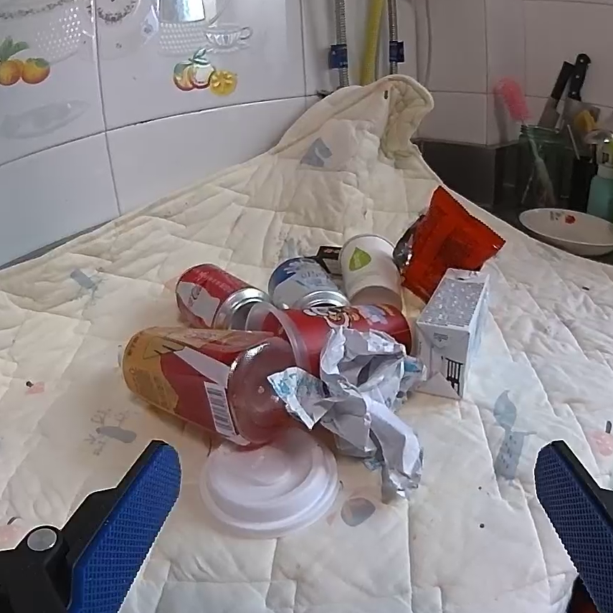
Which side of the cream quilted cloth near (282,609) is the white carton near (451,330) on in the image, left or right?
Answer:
Right
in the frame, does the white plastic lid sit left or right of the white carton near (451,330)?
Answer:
Left
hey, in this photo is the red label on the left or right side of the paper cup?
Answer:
Left
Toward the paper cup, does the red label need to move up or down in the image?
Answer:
Up
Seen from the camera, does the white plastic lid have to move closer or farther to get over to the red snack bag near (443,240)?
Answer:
Farther
